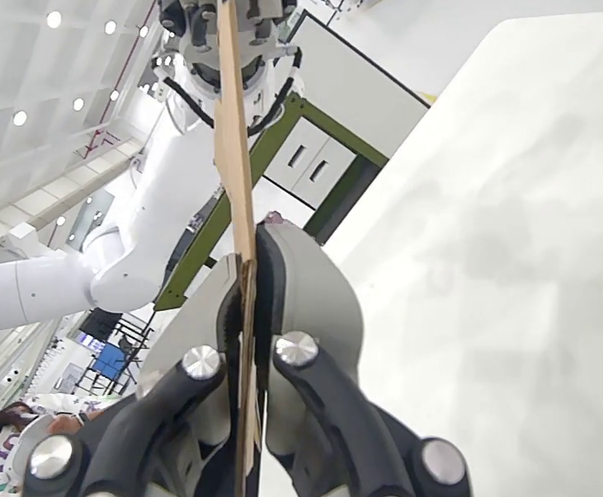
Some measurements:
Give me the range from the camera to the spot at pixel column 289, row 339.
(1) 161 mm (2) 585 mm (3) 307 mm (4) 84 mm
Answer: (4)
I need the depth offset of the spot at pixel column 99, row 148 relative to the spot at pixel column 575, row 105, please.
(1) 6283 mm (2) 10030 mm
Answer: (1)
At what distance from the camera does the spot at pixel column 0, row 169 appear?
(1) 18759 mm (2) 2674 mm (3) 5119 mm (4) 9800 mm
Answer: (3)
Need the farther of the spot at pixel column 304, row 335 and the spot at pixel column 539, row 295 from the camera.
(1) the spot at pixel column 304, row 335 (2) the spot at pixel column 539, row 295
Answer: (2)
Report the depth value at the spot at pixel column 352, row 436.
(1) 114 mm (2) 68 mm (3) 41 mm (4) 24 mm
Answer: (2)
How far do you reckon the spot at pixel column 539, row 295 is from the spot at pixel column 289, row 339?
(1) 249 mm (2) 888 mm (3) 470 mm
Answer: (1)
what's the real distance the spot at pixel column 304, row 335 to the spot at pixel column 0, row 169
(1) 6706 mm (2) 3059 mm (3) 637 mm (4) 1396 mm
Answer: (1)
